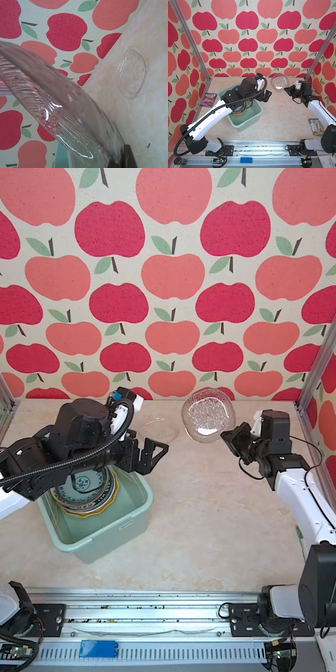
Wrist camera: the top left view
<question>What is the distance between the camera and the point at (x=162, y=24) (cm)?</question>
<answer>28.5 cm</answer>
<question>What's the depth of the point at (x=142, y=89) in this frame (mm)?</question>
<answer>351 mm</answer>
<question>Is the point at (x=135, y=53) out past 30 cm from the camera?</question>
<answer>yep</answer>
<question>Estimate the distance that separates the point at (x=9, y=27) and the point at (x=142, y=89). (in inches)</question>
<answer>19.0 in</answer>
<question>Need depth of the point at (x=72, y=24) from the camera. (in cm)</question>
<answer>48.0 cm</answer>
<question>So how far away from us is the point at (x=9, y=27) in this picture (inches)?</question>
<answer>20.1 in</answer>
